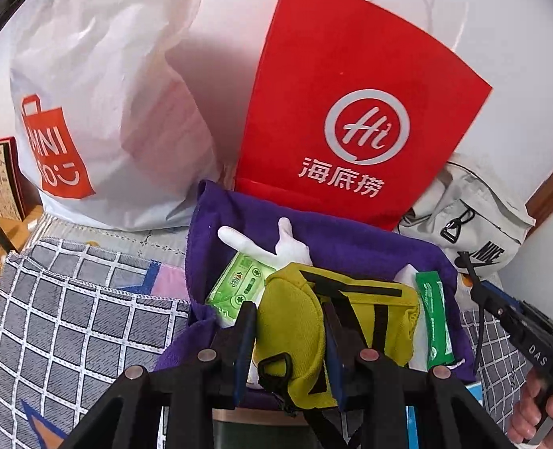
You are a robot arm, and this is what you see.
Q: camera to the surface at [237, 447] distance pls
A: 10.2 cm
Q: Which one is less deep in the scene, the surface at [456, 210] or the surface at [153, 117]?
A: The surface at [153, 117]
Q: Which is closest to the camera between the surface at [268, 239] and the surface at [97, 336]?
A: The surface at [97, 336]
